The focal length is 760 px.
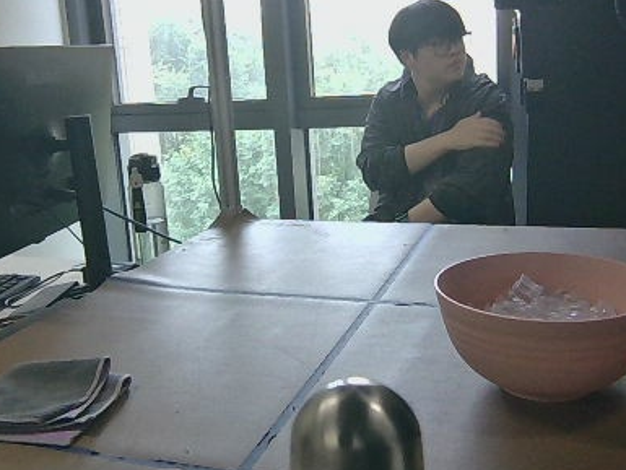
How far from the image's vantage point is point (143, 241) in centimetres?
143.3

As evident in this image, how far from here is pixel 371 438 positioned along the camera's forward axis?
14.6cm

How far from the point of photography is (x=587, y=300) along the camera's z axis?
761mm

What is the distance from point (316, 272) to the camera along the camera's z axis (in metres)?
1.099

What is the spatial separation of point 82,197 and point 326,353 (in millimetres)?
601

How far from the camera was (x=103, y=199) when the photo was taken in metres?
1.240

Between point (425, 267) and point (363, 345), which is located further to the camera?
point (425, 267)

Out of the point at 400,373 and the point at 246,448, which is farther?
the point at 400,373

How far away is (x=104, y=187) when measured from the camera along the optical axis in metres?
1.249

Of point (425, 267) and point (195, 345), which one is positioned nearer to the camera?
point (195, 345)

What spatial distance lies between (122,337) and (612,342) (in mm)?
546

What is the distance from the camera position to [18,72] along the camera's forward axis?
3.709 ft

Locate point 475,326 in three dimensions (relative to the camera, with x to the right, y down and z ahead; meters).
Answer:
(0.138, 0.077, 0.647)

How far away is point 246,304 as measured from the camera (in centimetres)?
97.9

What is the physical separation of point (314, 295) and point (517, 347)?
40.6 cm

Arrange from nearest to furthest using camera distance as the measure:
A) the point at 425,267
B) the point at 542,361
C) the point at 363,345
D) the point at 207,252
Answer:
the point at 542,361
the point at 363,345
the point at 425,267
the point at 207,252

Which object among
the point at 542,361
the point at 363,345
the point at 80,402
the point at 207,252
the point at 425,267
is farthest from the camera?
the point at 207,252

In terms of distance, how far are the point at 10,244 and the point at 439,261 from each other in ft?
2.141

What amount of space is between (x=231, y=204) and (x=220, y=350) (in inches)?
25.15

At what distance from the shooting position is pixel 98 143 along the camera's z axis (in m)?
1.352

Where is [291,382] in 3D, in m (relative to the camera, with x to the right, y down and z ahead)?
(-0.021, 0.144, 0.748)

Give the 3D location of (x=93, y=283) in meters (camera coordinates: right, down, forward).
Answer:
(-0.365, 0.081, 1.258)

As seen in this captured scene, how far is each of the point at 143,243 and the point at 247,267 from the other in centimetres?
37.0
